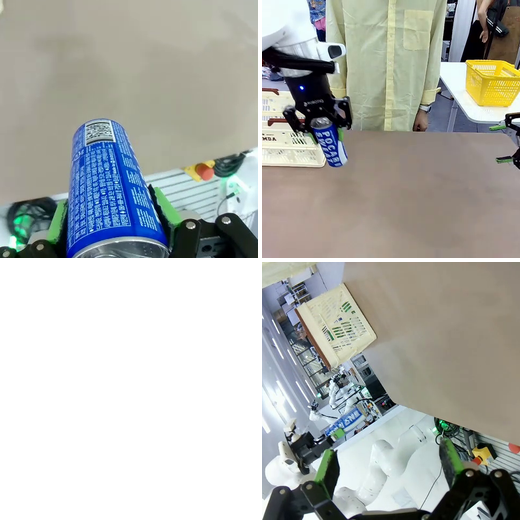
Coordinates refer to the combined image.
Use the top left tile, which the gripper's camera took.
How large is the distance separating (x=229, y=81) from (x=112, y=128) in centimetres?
37.8

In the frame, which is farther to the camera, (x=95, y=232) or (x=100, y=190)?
(x=100, y=190)

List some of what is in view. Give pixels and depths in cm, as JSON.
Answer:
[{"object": "can", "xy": [109, 187], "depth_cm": 13.1}]

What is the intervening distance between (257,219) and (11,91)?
2693mm

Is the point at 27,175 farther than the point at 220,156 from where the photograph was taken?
No

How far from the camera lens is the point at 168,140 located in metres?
0.471

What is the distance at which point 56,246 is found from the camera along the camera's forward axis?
0.107m

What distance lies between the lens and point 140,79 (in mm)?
416

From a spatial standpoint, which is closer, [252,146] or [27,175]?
[27,175]

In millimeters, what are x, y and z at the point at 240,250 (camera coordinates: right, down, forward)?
(54, 55, 91)

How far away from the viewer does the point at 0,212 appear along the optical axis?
0.521m

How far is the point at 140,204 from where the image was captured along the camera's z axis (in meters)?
0.122

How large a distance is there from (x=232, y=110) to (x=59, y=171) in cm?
39.3

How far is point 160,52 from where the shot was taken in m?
0.412

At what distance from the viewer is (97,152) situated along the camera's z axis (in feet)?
0.543

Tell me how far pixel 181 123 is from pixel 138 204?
36.5 centimetres

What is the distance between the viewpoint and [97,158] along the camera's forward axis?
0.159 metres

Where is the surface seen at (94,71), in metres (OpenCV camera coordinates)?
(-0.057, -0.098, 0.387)
